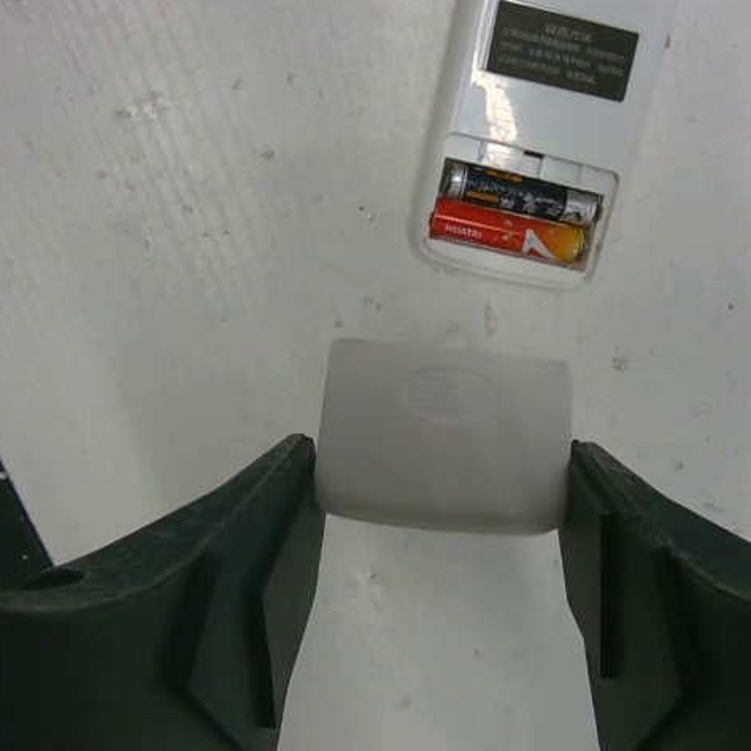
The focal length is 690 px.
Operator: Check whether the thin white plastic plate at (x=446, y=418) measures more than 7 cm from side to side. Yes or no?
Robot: No.
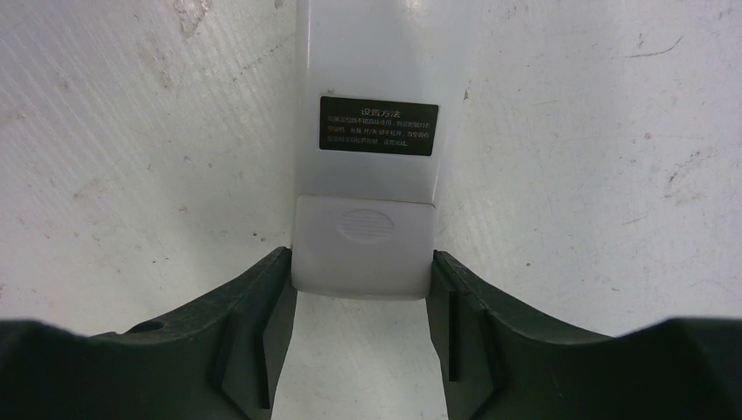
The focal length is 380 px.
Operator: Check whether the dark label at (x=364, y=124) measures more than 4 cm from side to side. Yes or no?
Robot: No.
